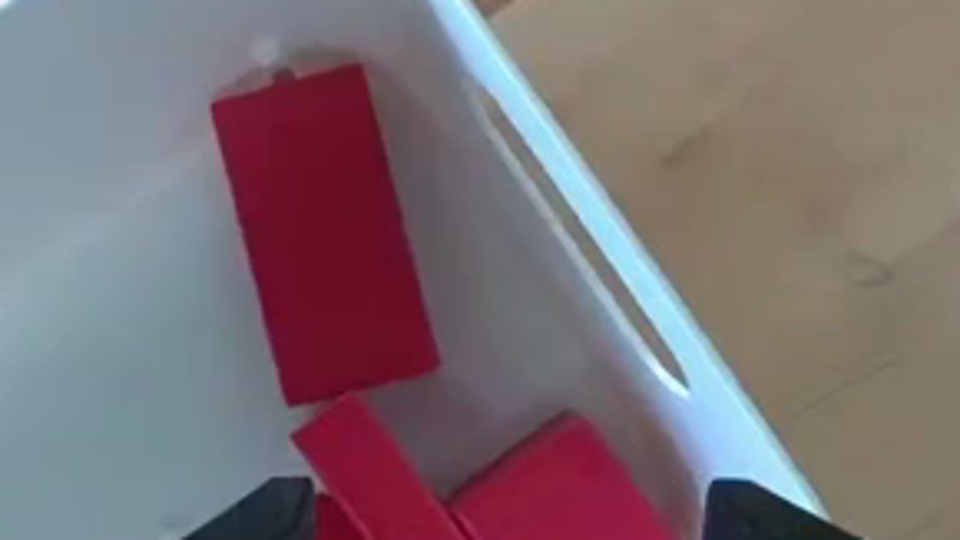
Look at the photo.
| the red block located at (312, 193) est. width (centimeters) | 3 |
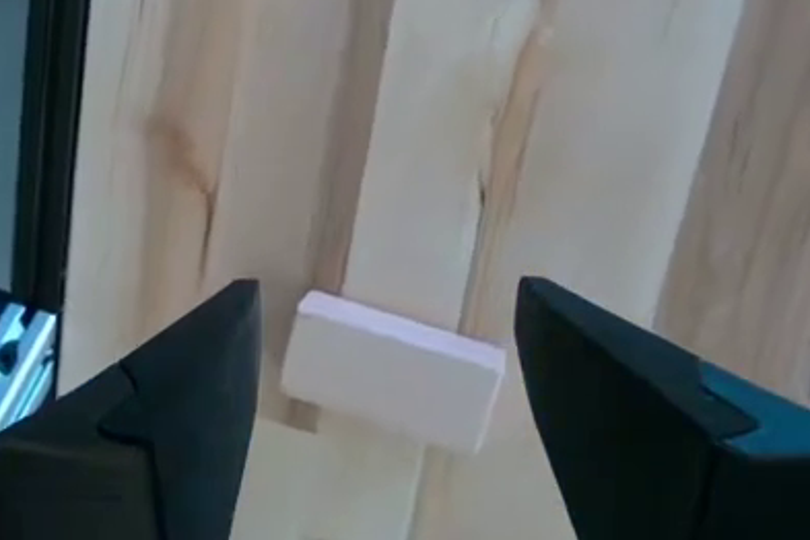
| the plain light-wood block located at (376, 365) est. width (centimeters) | 3 |
